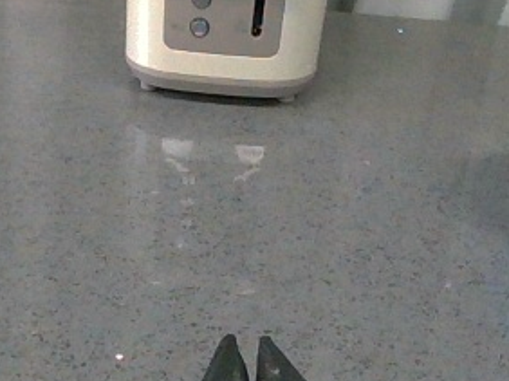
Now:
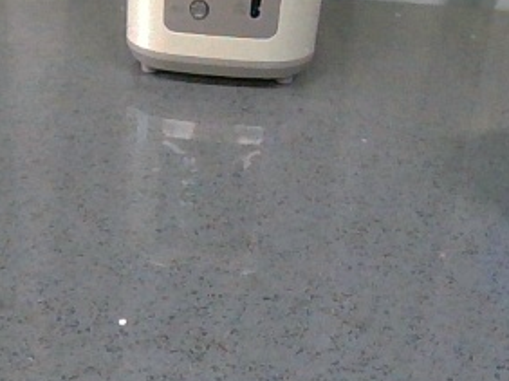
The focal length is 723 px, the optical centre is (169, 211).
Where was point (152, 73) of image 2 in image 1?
[151, 90]
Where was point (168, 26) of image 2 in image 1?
[168, 44]
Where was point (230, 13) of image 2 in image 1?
[231, 31]
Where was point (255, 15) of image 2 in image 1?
[256, 33]
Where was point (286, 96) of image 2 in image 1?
[287, 115]
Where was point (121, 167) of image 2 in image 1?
[119, 189]
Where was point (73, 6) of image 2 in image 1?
[71, 20]
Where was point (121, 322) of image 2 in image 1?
[118, 356]
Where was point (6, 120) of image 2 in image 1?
[2, 139]
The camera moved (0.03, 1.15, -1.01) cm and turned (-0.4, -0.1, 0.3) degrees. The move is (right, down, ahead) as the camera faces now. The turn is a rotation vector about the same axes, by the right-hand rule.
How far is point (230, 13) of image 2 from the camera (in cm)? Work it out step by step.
Match in image 1: (231, 31)
Lens distortion: small
With the camera's turn undone = (231, 31) rotated by (0.4, 0.1, -0.3) degrees = (231, 25)
Shift in y = 25 − 13 = 12 px
Pixels from centre = 25 − 211 = -186 px
Depth = (focal length × move down − pixels from centre × move ahead) / shift = (723 × 1.15 − (-186) × (-1.01)) / 12 = (831.45 − 187.86) / 12 = 643.59 / 12 = 53.6 cm
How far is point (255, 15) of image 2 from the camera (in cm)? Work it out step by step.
Match in image 1: (256, 33)
Lens distortion: small
With the camera's turn undone = (256, 33) rotated by (0.4, 0.1, -0.3) degrees = (256, 27)
Shift in y = 27 − 15 = 12 px
Pixels from centre = 27 − 211 = -184 px
Depth = (focal length × move down − pixels from centre × move ahead) / shift = (723 × 1.15 − (-184) × (-1.01)) / 12 = (831.45 − 185.84) / 12 = 645.61 / 12 = 53.8 cm
